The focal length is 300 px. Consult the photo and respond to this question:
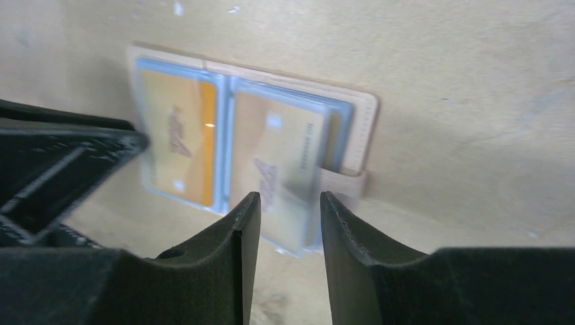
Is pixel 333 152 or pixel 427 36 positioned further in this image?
pixel 333 152

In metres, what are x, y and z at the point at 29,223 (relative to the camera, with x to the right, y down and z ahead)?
(-0.138, 0.030, 0.153)

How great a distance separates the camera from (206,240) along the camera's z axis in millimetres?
85

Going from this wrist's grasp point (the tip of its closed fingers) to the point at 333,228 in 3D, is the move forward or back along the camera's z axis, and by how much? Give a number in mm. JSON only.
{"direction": "back", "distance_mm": 50}

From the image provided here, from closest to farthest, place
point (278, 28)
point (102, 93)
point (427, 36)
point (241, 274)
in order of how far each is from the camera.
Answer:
1. point (241, 274)
2. point (427, 36)
3. point (278, 28)
4. point (102, 93)

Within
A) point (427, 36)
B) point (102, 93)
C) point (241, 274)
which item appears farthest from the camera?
point (102, 93)

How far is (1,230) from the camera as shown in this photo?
5.65 inches

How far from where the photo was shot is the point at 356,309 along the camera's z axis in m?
0.07

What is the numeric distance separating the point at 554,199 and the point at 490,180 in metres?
0.03

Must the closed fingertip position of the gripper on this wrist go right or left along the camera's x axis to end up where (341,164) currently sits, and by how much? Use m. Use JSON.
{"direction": "right", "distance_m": 0.029}

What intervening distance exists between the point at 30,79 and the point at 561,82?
13.57 inches

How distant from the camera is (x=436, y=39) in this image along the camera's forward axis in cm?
12.8

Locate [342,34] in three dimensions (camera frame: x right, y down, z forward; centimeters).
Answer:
(2.4, -6.4, 14.1)

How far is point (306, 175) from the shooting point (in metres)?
0.17

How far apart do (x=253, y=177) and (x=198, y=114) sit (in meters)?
0.05

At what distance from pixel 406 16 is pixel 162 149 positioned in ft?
0.56

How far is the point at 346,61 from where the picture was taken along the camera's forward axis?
0.476 feet

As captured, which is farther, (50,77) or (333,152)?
(50,77)

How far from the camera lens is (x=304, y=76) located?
155 millimetres

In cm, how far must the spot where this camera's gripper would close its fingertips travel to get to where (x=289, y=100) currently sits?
5.1

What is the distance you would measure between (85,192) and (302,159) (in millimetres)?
128

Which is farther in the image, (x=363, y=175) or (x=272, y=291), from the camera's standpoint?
(x=272, y=291)

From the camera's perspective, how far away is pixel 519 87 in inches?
4.86

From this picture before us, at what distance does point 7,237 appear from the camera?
0.481 feet

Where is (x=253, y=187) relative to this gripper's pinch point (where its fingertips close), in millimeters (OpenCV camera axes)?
(-23, -3, 34)

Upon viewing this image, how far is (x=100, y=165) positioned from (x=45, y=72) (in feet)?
0.40

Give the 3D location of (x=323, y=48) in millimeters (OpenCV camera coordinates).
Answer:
(15, -60, 147)
